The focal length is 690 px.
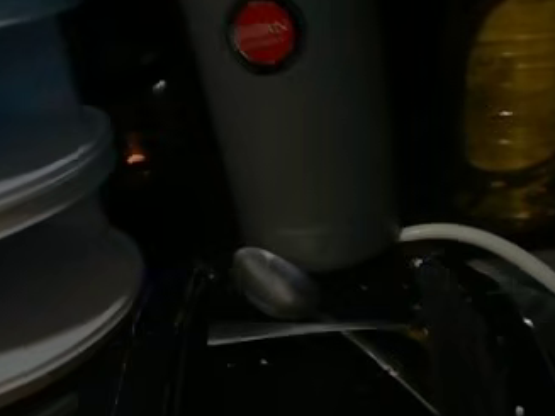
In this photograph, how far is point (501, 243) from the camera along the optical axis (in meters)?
0.447

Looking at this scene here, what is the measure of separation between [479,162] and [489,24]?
0.094 m

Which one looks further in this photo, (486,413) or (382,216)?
(382,216)

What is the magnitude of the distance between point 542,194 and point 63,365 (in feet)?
1.086

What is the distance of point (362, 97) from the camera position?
41.0cm

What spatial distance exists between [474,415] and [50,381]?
13.14 inches

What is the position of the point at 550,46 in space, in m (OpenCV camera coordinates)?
(0.176, -0.104, 0.454)

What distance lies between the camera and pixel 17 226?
340 mm

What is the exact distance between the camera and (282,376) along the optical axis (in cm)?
35.9

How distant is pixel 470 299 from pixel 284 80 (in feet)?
1.025

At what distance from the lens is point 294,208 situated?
1.403ft

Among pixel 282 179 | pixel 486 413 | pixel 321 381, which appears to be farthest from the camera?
pixel 282 179

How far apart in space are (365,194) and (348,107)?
5.8cm

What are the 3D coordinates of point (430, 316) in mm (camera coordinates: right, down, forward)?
(22, 16, 104)

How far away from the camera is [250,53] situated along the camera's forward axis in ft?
1.266

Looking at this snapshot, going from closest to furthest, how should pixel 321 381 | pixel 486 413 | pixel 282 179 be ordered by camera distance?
pixel 486 413, pixel 321 381, pixel 282 179

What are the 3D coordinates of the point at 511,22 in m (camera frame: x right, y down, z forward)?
(0.151, -0.120, 0.453)

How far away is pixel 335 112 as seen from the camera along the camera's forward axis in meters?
0.404

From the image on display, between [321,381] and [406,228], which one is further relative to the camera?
[406,228]

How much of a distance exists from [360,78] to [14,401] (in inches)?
10.30

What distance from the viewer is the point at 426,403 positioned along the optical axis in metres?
0.327

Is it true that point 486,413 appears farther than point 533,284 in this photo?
No

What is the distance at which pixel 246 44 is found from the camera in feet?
1.262
